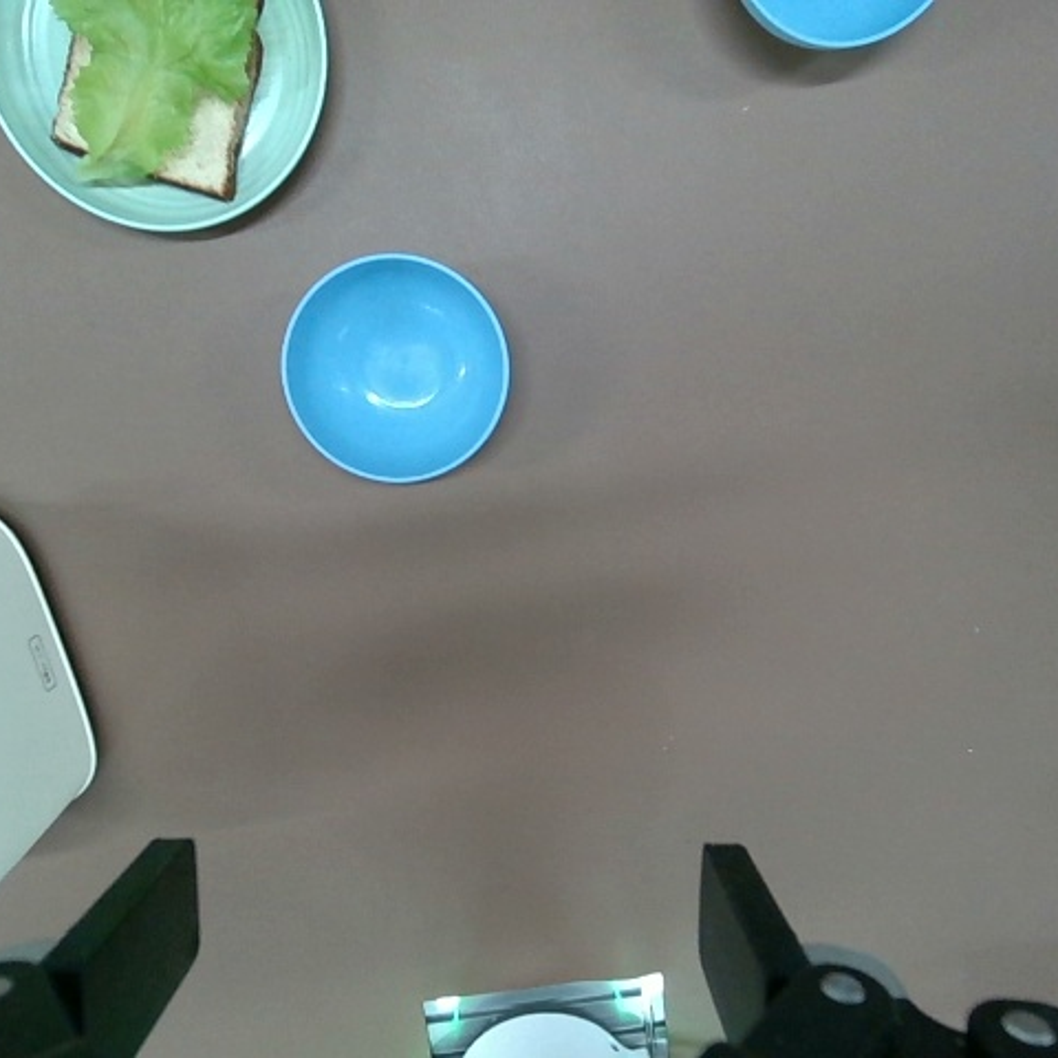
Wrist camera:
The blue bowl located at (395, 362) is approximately 13.6 cm in width.
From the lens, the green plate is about 49.1 cm away.
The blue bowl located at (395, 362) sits 54.9 cm from the camera.
